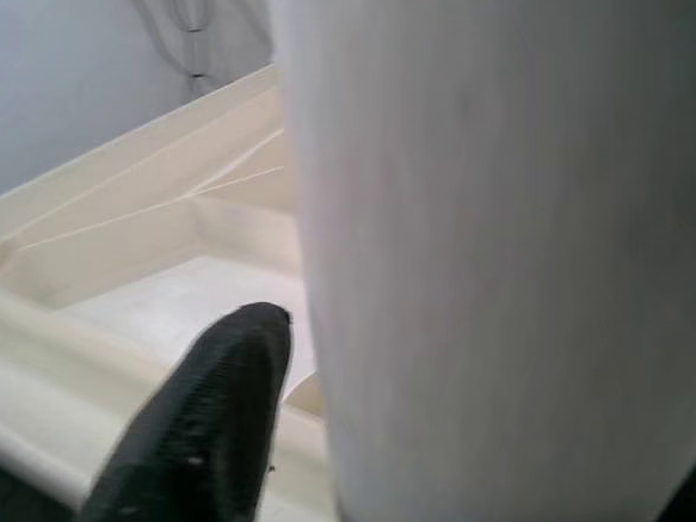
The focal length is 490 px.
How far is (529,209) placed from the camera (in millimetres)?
47

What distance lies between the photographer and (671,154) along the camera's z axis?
0.043m

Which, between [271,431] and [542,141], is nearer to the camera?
[542,141]

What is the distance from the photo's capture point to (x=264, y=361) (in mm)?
79

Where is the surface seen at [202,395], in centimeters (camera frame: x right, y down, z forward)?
(-2.0, 1.9, 6.7)

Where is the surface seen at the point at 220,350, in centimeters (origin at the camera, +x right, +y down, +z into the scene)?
(-2.0, 1.4, 7.5)

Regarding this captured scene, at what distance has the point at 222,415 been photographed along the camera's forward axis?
6.7 centimetres

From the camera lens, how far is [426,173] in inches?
2.09

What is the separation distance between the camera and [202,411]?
0.066 metres

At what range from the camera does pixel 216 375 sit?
7.1cm

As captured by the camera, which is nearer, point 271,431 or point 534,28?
point 534,28

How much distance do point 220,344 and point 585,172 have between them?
57 millimetres

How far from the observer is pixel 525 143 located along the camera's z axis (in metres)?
0.045

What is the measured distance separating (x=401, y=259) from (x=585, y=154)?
2.4cm

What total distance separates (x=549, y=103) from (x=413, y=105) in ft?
0.047

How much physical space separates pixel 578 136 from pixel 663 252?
16 millimetres

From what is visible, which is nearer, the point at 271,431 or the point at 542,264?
the point at 542,264

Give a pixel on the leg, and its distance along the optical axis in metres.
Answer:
(505, 250), 0.050 metres
